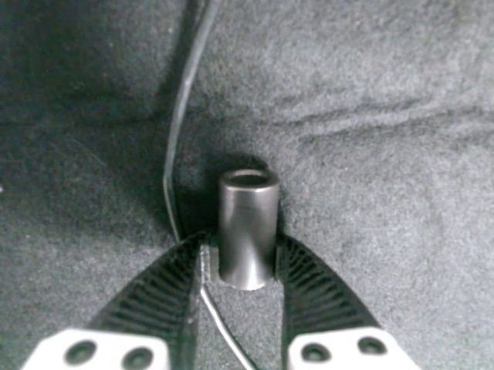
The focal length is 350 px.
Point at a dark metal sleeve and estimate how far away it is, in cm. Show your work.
Pixel: (247, 223)
Opposite edges: (218, 229), (276, 229)
Size in pixels = 276 - 218 = 58 px
Actual size ≈ 2.1 cm
Distance = focal length · actual size / size in pixels = 350 · 2.1 / 58 = 12.7 cm
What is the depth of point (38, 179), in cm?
14.9
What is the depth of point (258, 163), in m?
0.145
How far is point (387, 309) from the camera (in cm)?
16.8
